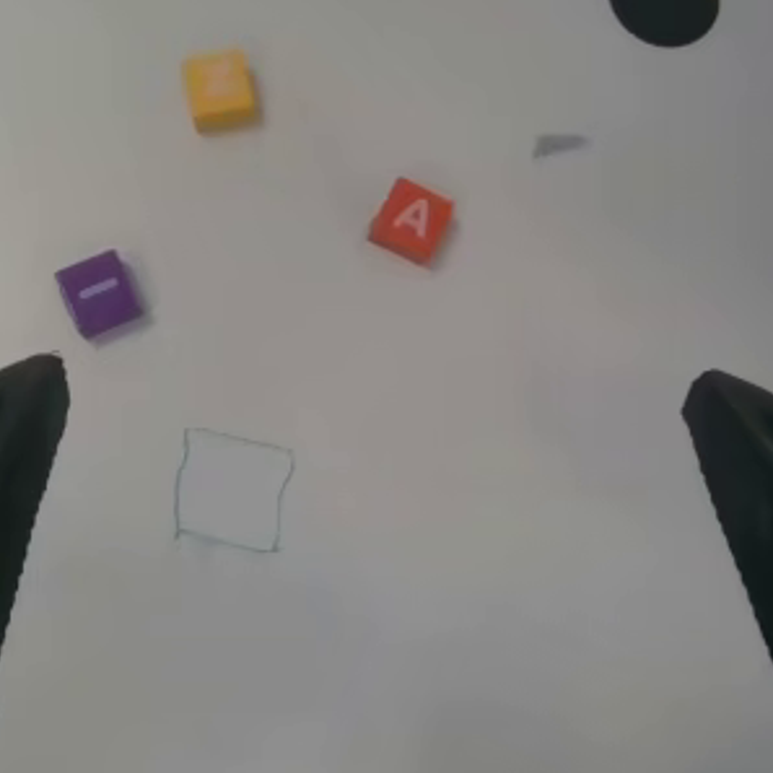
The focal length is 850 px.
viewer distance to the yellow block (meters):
0.393
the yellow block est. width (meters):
0.032
